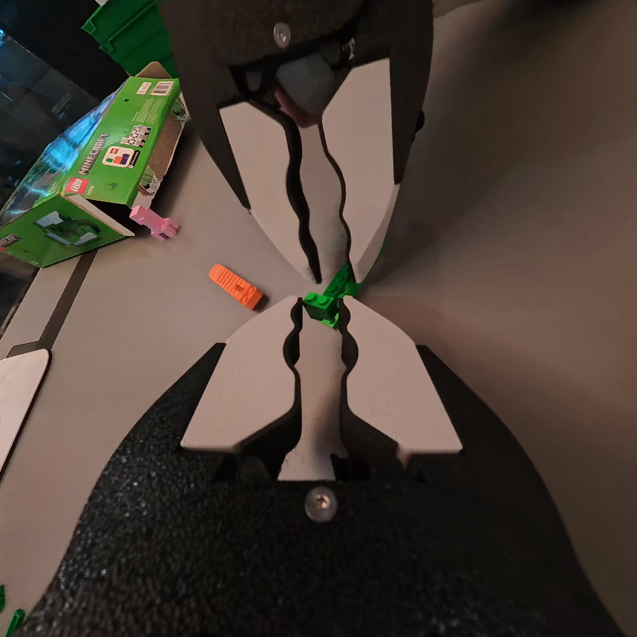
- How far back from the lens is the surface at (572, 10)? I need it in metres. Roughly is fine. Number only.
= 0.18
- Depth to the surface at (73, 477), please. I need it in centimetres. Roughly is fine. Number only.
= 22
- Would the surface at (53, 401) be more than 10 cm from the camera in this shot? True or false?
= True.
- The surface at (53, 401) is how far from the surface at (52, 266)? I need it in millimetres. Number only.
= 294
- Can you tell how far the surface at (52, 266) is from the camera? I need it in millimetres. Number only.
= 444
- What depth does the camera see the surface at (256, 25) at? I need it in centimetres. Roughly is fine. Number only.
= 9
